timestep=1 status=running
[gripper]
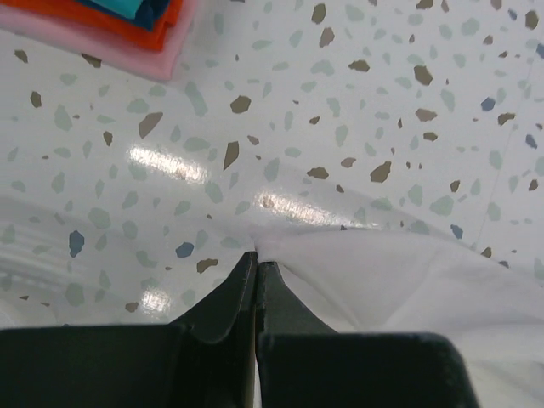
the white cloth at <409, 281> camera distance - 26.8 centimetres.
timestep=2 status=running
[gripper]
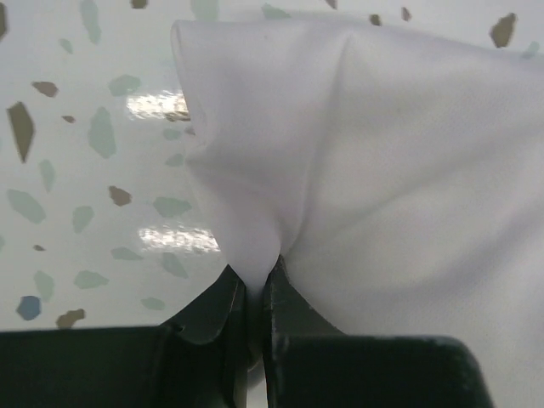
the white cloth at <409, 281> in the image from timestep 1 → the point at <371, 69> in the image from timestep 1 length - 19.3 centimetres.
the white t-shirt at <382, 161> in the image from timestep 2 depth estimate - 14.9 centimetres.
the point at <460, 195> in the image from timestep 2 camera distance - 15.3 centimetres.
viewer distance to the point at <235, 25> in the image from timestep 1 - 29.3 centimetres.
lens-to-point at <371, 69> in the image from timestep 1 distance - 30.5 centimetres.
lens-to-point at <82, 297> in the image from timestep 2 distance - 16.7 centimetres.
